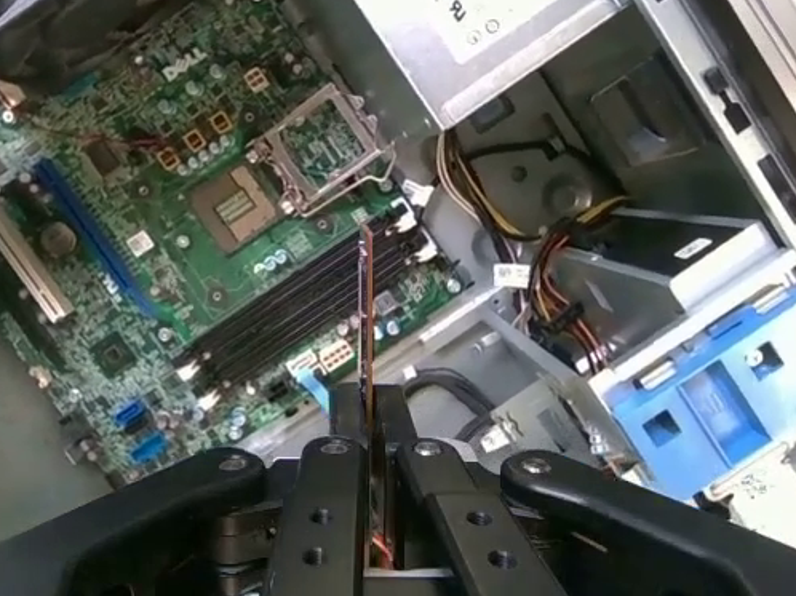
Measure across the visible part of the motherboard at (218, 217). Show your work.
Physical span ≈ 24.6 cm
Edge pixels: (16, 351), (369, 118)
Span in pixels = √((369 - 16)² + (351 - 118)²) = 423 px
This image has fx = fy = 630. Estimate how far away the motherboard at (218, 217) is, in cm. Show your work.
Distance = focal length · physical span / span in pixels = 630 · 24.6 / 423 = 36.6 cm
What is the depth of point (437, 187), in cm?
37.5
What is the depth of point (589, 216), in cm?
33.8
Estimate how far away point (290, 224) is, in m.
0.368
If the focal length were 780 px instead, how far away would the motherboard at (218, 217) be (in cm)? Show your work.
Distance = focal length · physical span / span in pixels = 780 · 24.6 / 423 = 45.4 cm
